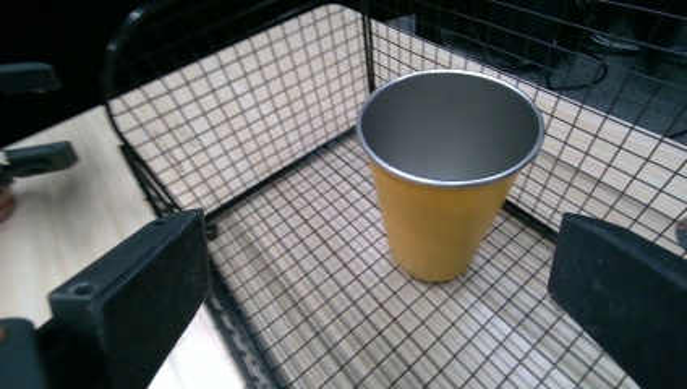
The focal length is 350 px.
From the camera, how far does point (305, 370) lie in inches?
8.35

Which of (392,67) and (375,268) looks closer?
(375,268)

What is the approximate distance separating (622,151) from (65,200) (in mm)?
508

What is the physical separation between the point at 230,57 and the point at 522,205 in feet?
1.368

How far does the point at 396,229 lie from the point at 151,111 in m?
0.369

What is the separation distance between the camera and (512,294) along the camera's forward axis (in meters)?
0.225

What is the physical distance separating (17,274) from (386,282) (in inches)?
11.95

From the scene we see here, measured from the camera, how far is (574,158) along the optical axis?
0.294 metres

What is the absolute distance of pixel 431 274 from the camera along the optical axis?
8.71 inches

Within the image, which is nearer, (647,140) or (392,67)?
(647,140)

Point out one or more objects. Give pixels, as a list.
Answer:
- cup [448, 174]

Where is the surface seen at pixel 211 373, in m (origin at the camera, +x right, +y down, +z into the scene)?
(-0.083, 0.113, 0.221)

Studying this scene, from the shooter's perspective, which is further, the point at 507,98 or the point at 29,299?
the point at 29,299

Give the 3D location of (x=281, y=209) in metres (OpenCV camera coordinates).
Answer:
(-0.052, 0.013, 0.297)

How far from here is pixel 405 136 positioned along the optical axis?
220 millimetres

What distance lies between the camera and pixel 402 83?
194 millimetres

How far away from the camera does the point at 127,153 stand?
22.2 cm

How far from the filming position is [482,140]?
208 mm
